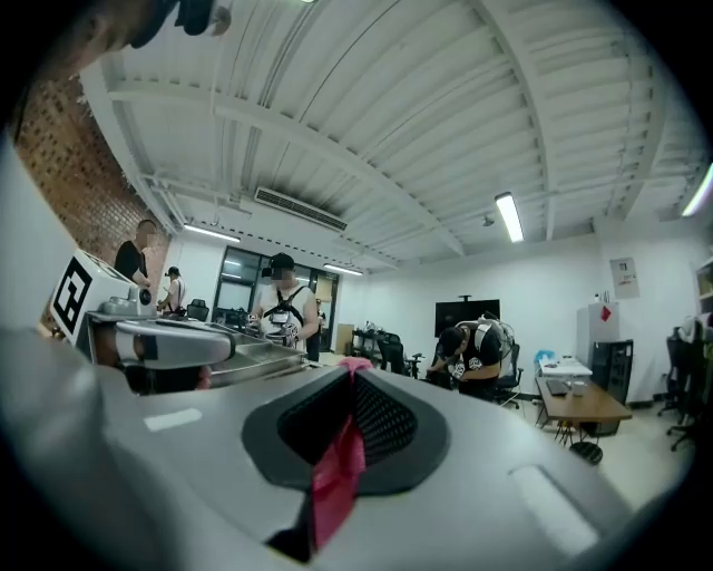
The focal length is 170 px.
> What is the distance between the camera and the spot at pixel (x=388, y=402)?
roughly 6.7 cm
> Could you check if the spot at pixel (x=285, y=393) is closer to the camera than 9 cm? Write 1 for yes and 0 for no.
1
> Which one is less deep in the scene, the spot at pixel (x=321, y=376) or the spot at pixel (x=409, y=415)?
the spot at pixel (x=409, y=415)
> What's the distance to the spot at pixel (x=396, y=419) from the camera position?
roughly 6.0 cm
